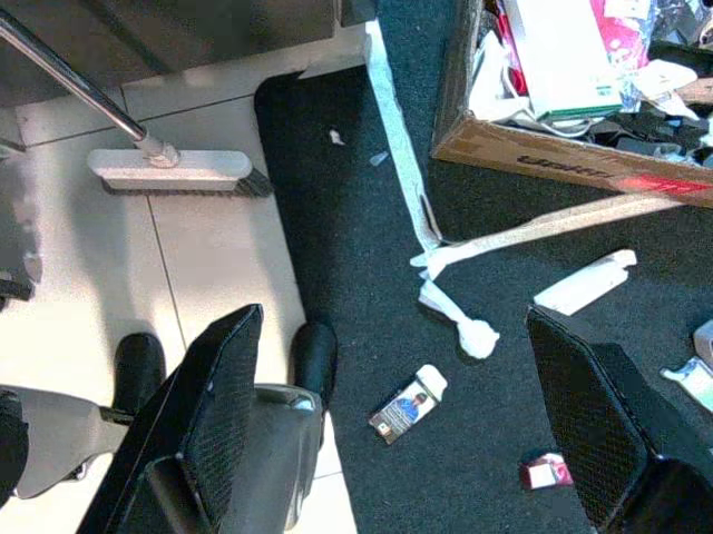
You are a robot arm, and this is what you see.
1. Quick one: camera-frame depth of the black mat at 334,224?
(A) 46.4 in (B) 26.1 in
B
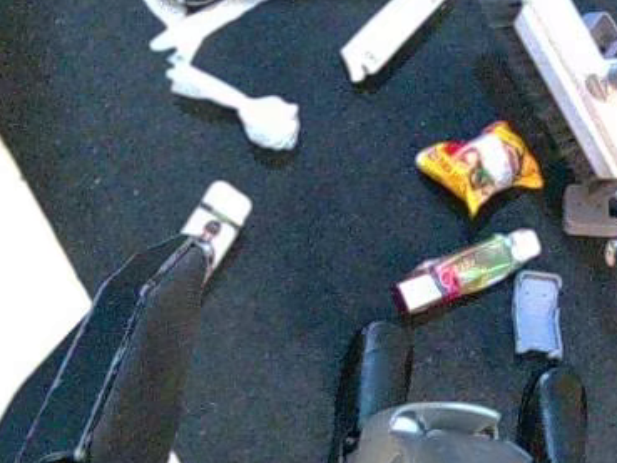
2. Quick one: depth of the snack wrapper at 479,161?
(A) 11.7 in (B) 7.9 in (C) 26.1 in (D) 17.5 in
C
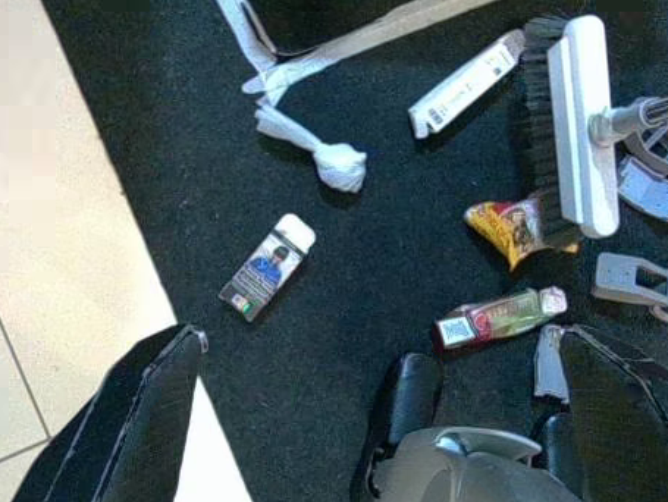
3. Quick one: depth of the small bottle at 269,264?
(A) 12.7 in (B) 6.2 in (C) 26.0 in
C
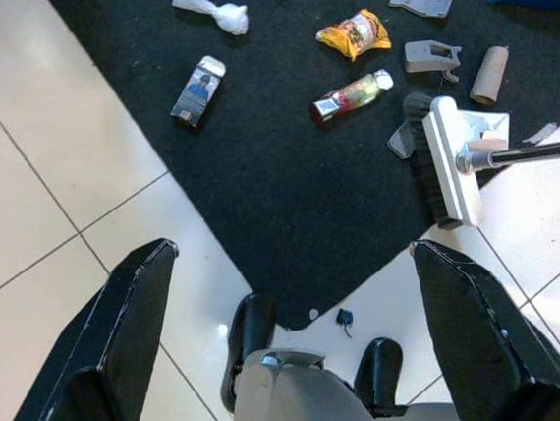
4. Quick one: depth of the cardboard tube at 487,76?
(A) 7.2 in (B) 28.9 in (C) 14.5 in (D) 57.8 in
B
